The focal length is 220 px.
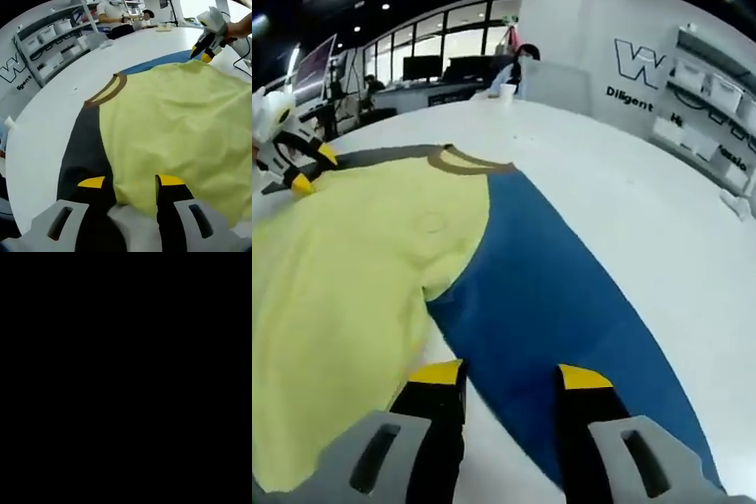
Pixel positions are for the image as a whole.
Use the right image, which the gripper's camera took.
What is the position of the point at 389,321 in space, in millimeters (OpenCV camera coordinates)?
(-75, 45, 127)

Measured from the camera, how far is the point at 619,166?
1.206 feet

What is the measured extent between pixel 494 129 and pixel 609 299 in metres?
0.426

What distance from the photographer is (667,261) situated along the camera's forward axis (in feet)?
0.636

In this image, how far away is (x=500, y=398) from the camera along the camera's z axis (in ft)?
0.341

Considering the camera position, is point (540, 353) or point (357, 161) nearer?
point (540, 353)

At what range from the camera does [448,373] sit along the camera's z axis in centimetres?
8.9

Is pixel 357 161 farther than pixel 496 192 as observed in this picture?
Yes

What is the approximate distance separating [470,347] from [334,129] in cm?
445.7

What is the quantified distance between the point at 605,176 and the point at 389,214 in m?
0.310

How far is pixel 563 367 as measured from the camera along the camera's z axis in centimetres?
10.2

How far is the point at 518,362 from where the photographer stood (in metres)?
0.119

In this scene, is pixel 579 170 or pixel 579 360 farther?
pixel 579 170

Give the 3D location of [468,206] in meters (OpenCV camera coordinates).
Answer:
(-0.035, -0.045, 0.216)

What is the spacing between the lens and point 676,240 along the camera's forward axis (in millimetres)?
223

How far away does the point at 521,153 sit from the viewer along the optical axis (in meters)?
0.338

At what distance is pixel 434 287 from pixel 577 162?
1.008 feet

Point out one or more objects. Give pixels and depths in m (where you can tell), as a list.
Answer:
- garment [336,295]: 0.135 m
- blue band [557,295]
